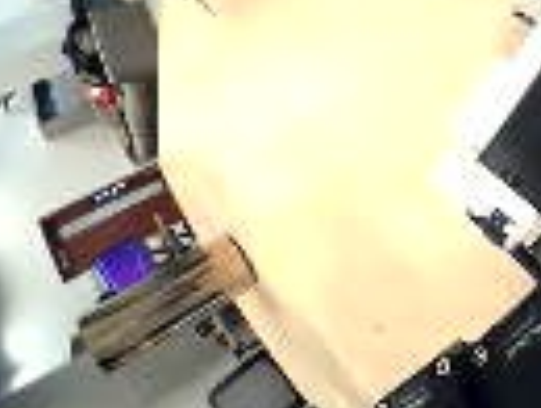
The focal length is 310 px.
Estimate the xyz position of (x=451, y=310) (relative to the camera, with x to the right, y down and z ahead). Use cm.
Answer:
(11.3, 7.2, 17.7)

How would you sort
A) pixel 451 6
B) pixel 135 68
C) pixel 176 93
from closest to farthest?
1. pixel 451 6
2. pixel 176 93
3. pixel 135 68

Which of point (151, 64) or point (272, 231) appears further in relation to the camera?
point (151, 64)

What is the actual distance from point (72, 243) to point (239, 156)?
447.6cm

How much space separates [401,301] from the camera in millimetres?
219

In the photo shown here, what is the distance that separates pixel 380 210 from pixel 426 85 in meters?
0.090

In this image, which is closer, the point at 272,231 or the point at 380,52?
the point at 380,52

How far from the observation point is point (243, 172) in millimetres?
365

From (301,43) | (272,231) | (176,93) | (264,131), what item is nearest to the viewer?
(301,43)

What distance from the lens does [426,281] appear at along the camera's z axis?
18.6cm

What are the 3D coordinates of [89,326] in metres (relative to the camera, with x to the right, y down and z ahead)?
(-0.271, 0.179, 0.431)

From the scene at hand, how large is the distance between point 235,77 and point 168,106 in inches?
11.71

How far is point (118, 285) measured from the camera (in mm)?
1977

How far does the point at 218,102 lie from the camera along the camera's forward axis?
343 millimetres

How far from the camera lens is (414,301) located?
0.206 metres

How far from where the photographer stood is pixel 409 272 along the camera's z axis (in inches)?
7.74

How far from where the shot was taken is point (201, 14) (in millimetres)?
295

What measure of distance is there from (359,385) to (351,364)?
0.048m

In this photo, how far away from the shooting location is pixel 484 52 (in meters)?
0.096

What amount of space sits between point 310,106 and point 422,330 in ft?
0.615

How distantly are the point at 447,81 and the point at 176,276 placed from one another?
46.1 cm

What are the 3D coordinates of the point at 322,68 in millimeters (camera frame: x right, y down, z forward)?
(30, -84, 182)
